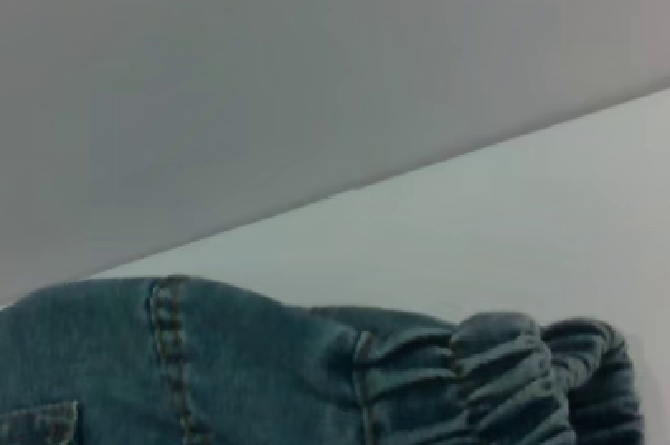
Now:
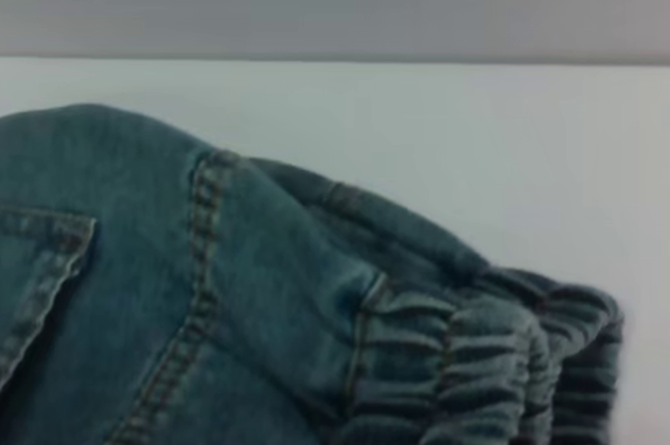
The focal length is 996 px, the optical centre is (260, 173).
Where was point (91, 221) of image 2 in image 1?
[73, 404]
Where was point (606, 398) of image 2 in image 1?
[633, 426]
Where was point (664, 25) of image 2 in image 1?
[575, 70]
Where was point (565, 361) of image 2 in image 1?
[572, 395]
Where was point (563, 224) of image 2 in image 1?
[540, 275]
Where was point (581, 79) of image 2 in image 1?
[520, 145]
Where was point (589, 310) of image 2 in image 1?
[584, 339]
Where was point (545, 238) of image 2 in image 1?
[526, 292]
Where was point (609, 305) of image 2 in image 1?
[603, 329]
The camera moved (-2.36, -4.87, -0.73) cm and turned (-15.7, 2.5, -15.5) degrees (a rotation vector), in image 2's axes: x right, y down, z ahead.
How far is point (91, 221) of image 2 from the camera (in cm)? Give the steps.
Same point in image 1: (73, 404)
Lens distortion: small
Corrected for the turn = (73, 404) rotated by (15.7, -2.5, 15.5) degrees = (14, 68)
Shift in y = 68 - 221 = -153 px
Pixels from centre = 68 - 173 = -105 px
Depth = (focal length * move down - pixels from centre * move ahead) / shift = (996 * (-4.87) - (-105) * (-0.73)) / (-153) = (-4850.52 - 76.65) / (-153) = -4927.17 / (-153) = 32.2 cm
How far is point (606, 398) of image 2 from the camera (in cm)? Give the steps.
Same point in image 1: (633, 426)
Lens distortion: small
Corrected for the turn = (633, 426) rotated by (15.7, -2.5, 15.5) degrees = (529, 229)
Shift in y = 229 - 398 = -169 px
Pixels from centre = 229 - 173 = 56 px
Depth = (focal length * move down - pixels from centre * move ahead) / shift = (996 * (-4.87) - 56 * (-0.73)) / (-169) = (-4850.52 - (-40.88)) / (-169) = -4809.64 / (-169) = 28.5 cm
